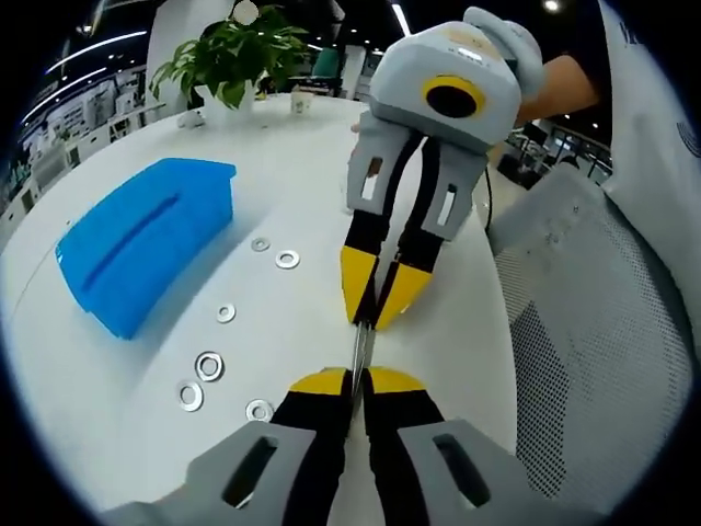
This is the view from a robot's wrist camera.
[request] Can you tell how far point (515,167) is from the camera (centimeters)? Reply in plain English.
[reply] Point (515,167) lies at roughly 381.0cm from the camera.
[request] Give me the range from the camera to the tweezers near (360,349). In centimeters, please. Reply in plain English.
[reply] In this image, the depth of the tweezers near (360,349) is roughly 13.5cm.
[request] How far is point (416,104) from me, looking through this camera (centimeters)? Reply in plain English.
[reply] From the viewpoint of this photo, point (416,104) is 8.8cm away.
[request] Which sits closer to the camera, point (354,446) or point (408,336), in this frame? Reply in plain English.
[reply] Measured from the camera, the closer of point (354,446) and point (408,336) is point (354,446).
[request] How far apart are point (354,446) and the tweezers near (360,349) in real space, point to point (centimeters)? Reply in plain English.
[reply] Going straight from point (354,446) to the tweezers near (360,349) covers 6.0cm.
[request] how far apart point (392,152) and point (515,167)
In centimeters, please. Reply in plain English.
[reply] The segment joining point (392,152) and point (515,167) has a length of 545.5cm.
